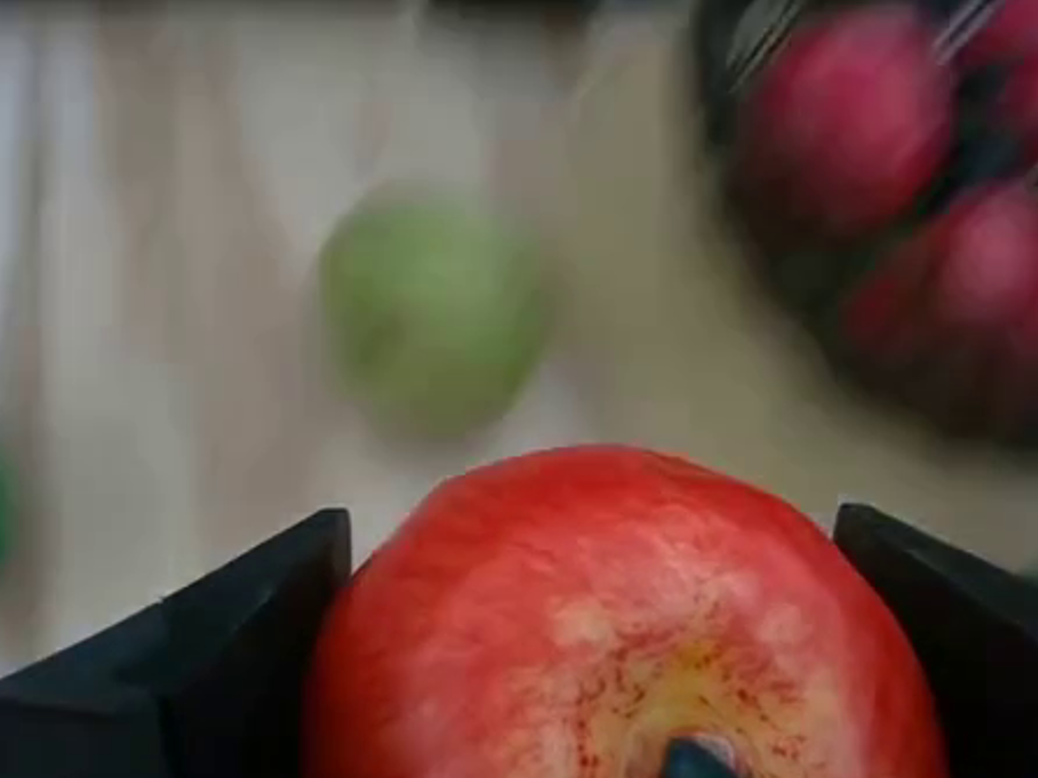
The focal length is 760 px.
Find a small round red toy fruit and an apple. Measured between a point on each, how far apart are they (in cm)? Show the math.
Small round red toy fruit: pixel (613, 658), depth ≈ 6.9 cm
Apple: pixel (434, 292), depth ≈ 22.2 cm
Difference across the image ≈ 6.6 cm
Depth difference = 22.2 - 6.9 = 15.3 cm
Straight-line distance = √(difference across the image² + depth difference²) = √(6.6² + 15.3²) = 16.7 cm
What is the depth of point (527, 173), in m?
0.336
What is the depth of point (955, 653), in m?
0.077
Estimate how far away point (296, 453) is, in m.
0.257
